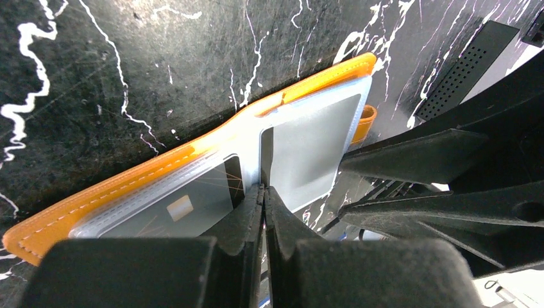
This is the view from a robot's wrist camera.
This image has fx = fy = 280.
left or right for the card holder at [31, 237] left
